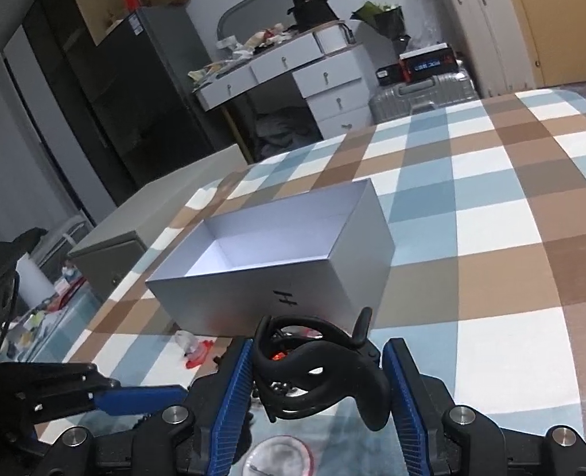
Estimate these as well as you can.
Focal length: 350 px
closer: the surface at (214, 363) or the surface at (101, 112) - the surface at (214, 363)
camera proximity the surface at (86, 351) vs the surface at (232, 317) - the surface at (232, 317)
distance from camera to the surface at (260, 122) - 2.14 meters
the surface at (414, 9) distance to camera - 1.65 meters
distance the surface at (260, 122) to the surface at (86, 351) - 1.97 meters
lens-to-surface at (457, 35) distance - 1.43 meters
